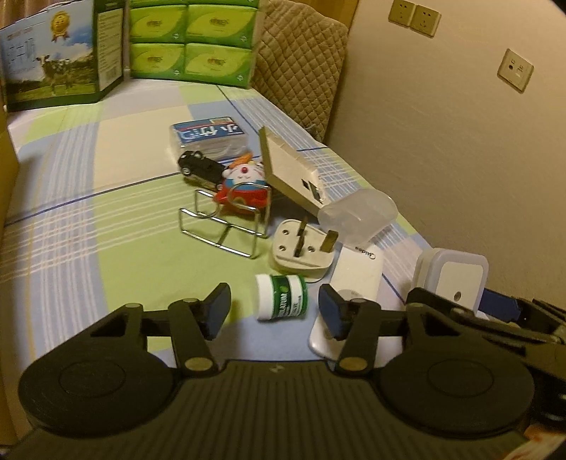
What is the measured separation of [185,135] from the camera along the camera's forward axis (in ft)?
0.87

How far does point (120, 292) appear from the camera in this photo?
0.17 m

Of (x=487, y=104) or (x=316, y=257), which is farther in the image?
(x=487, y=104)

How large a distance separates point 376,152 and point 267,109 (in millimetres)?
539

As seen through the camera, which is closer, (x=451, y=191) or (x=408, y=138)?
(x=451, y=191)

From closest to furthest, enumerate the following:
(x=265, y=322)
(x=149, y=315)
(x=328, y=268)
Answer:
1. (x=149, y=315)
2. (x=265, y=322)
3. (x=328, y=268)

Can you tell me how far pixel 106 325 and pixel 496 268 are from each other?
2.785ft

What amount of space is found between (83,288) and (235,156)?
0.717 ft

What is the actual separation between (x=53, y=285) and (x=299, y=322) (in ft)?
0.66

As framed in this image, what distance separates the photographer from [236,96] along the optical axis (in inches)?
17.18

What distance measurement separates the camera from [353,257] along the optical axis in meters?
0.22

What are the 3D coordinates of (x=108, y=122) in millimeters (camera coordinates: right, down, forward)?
(-251, -153, 317)

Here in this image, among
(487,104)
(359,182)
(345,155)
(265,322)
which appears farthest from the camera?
(345,155)

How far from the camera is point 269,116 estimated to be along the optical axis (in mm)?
402

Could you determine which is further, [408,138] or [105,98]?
[408,138]

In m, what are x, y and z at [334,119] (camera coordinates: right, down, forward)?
(0.221, -0.396, 0.929)

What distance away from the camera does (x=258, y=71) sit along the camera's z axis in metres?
0.61

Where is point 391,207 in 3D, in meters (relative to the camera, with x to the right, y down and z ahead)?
(0.115, -0.017, 0.247)

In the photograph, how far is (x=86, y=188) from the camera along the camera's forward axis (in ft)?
0.74

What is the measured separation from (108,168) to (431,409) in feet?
1.07

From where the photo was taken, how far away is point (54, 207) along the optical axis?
0.658ft

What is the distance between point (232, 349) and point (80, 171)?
10.14 inches

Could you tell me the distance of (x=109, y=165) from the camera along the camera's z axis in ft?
0.84
